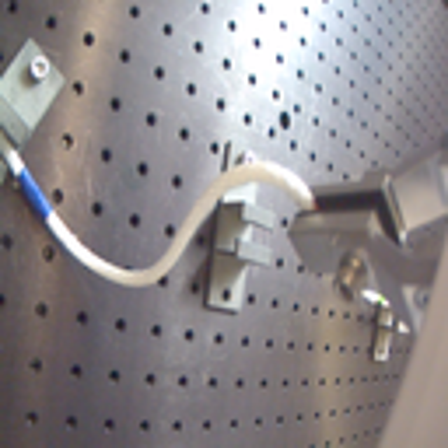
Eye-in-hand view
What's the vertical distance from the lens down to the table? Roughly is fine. The camera is at 211 mm.
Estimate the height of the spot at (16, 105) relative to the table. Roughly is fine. Its height is 20 mm.
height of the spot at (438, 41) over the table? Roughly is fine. It's 0 mm up.
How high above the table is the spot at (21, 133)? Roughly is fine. Its height is 18 mm.
